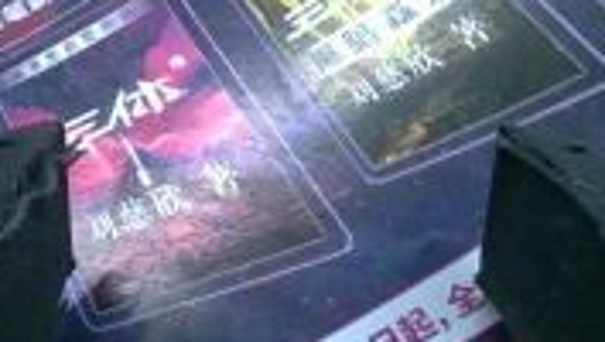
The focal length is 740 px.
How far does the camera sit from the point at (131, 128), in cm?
13 centimetres

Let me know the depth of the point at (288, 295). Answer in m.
0.10 metres

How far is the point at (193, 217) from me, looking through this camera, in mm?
118 millimetres

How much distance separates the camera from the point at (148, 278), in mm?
105 millimetres

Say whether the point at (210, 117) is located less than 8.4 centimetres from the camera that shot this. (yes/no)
No

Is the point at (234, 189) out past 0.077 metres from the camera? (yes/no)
Yes

